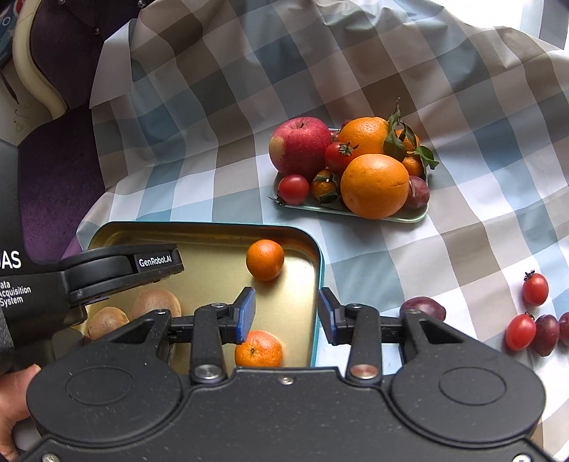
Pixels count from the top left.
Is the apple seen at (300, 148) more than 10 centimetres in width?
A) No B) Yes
A
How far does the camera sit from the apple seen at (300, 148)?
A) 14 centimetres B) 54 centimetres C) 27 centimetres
C
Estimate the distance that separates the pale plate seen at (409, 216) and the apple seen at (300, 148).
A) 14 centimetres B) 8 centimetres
A
